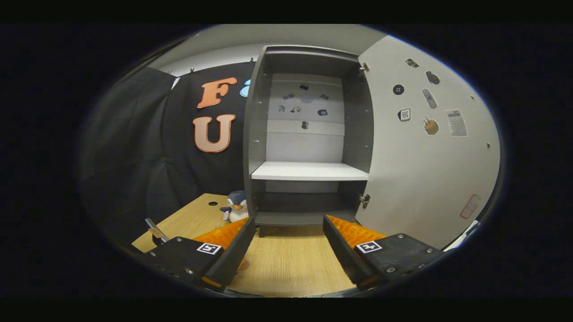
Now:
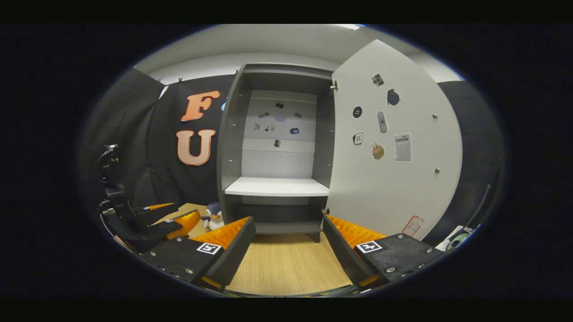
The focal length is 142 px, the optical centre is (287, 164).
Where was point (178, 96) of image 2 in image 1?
[192, 86]
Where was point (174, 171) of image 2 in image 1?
[191, 160]
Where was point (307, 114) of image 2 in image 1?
[334, 96]
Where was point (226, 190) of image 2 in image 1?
[253, 175]
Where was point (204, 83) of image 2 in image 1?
[218, 72]
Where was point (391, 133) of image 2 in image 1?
[441, 109]
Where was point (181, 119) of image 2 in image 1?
[198, 106]
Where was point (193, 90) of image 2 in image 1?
[207, 79]
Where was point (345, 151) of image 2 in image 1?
[389, 129]
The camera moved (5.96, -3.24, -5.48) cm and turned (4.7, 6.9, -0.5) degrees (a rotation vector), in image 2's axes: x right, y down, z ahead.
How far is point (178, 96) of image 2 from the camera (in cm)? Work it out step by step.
In image 1: (192, 86)
Lens distortion: too large to triangulate
Estimated depth ≈ 76.8 cm
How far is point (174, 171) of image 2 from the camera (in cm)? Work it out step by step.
In image 1: (191, 160)
Lens distortion: too large to triangulate
Estimated depth ≈ 81.0 cm
